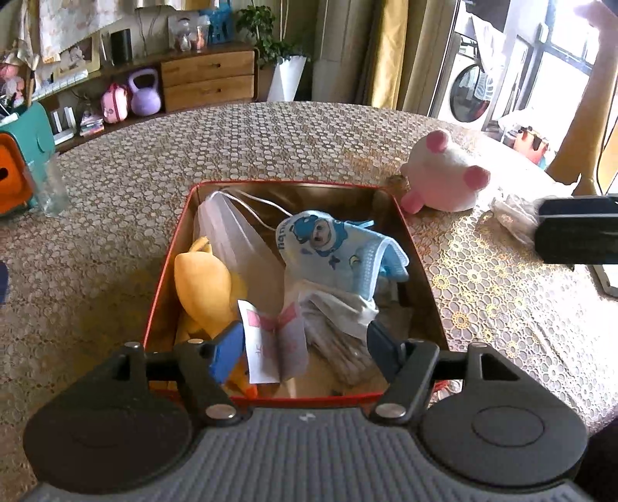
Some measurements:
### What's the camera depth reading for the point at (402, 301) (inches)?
approximately 8.9 inches

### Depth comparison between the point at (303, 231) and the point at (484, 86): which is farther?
the point at (484, 86)

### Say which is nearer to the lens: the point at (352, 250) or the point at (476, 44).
the point at (352, 250)

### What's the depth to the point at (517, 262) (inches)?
approximately 12.1 inches

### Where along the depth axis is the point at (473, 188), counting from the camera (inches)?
approximately 11.5 inches

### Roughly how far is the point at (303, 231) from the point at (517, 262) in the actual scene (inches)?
approximately 11.7 inches

